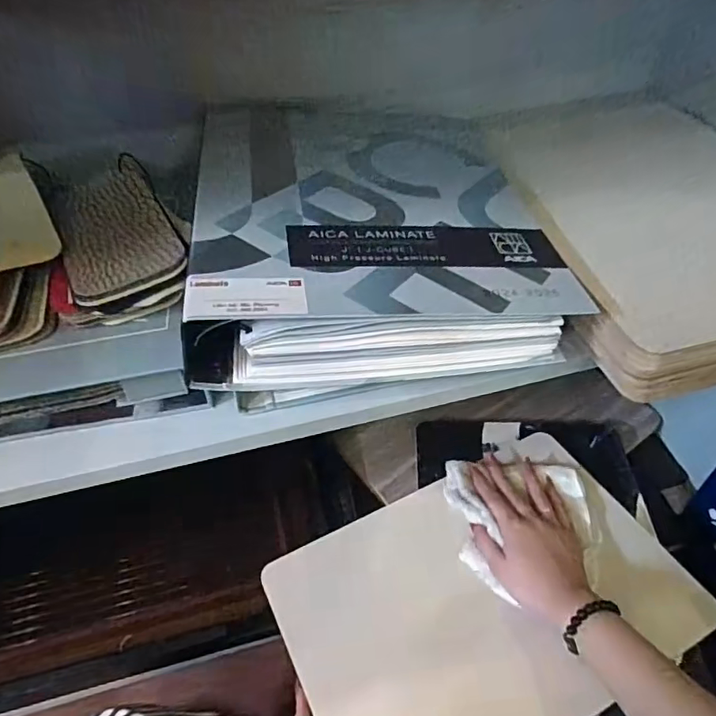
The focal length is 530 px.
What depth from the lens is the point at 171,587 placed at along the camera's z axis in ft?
2.021

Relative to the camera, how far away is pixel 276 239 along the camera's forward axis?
1.179 ft

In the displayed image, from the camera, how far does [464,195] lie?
43.1cm

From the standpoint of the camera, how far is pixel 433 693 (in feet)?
1.483

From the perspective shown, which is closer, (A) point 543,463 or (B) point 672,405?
(A) point 543,463

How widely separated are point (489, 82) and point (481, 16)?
0.261 feet

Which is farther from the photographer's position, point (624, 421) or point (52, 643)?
point (624, 421)

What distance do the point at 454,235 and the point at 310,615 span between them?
366 mm

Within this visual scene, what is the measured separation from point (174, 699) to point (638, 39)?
911mm

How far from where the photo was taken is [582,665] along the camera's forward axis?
428 millimetres

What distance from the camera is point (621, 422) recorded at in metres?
0.689

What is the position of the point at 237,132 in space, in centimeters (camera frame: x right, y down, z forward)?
(-10.7, -20.1, 47.5)

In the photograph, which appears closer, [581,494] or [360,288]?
[360,288]

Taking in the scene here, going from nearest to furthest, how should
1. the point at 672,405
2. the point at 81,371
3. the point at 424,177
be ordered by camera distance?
the point at 81,371, the point at 424,177, the point at 672,405

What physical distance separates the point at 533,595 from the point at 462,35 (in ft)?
2.275

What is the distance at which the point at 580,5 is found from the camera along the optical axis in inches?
24.38

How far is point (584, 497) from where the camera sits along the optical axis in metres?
0.561

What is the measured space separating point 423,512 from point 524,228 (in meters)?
0.307

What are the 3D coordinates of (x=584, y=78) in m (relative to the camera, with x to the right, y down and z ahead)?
(0.274, -0.338, 0.645)

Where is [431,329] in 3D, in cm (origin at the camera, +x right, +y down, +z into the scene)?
(4.9, -1.8, 35.0)

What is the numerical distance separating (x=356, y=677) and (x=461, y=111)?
28.28 inches

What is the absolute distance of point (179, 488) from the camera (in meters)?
0.656

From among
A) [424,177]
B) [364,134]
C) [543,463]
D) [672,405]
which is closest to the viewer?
[424,177]
